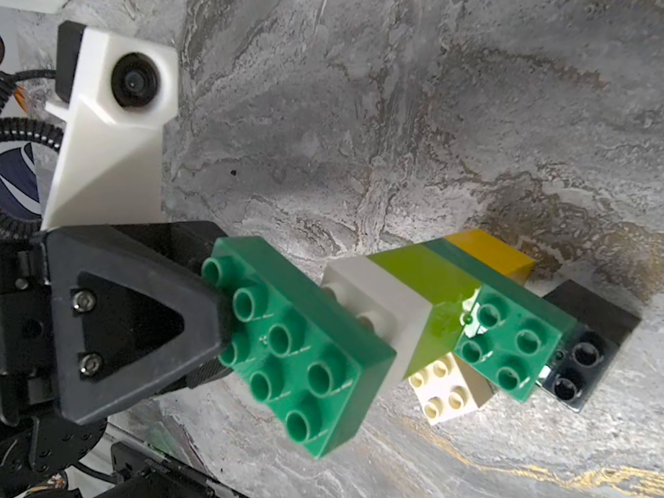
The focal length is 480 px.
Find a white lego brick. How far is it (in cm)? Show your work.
Position in the image: (363, 286)
Edges: (355, 256), (410, 358)
Size in pixels = sqrt((410 - 355)**2 + (358 - 256)**2) = 116 px
Physical size ~ 3.7 cm
Depth = focal length * physical size / size in pixels = 480 * 3.7 / 116 = 15.3 cm
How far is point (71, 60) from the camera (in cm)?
18.4
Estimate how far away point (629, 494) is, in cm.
21.3
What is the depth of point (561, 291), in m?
0.205
